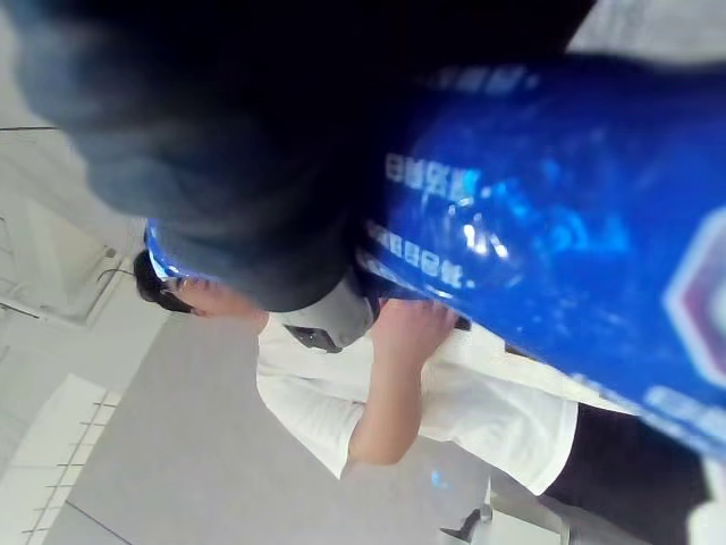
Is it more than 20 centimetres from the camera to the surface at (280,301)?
No.
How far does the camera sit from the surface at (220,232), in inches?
2.5 inches.
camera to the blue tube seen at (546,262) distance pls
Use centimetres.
4.8 centimetres.
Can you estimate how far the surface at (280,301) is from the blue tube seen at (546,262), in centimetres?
5.9 centimetres.
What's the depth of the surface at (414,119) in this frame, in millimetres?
61 millimetres.
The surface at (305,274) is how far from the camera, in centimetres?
7.9 centimetres.
